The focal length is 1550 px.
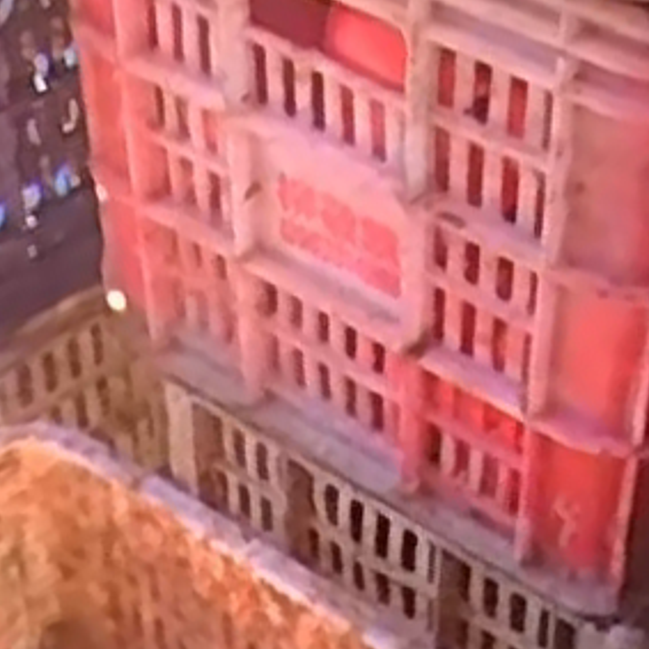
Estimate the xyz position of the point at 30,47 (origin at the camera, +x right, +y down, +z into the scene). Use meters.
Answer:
(-0.144, -0.137, 0.783)

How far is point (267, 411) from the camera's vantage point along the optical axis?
77.1cm

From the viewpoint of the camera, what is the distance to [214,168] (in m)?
0.709

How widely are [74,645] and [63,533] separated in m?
0.088

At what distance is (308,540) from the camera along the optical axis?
32.68 inches

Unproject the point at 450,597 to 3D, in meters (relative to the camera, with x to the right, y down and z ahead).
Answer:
(0.062, 0.135, 0.763)

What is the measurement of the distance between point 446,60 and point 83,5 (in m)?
0.207

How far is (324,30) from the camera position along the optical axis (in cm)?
62.3

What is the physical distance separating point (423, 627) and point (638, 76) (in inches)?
15.06

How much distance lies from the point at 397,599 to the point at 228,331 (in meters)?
0.166

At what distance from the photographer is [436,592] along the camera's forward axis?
2.537ft

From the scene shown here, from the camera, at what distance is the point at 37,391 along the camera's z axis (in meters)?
0.882

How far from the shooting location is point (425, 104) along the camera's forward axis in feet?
1.922

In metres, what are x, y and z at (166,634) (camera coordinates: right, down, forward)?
(-0.080, 0.159, 0.806)

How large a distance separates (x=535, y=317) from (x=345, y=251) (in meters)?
0.105

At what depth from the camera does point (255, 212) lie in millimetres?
697

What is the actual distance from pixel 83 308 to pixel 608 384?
14.16 inches

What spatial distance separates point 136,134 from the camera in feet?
2.383
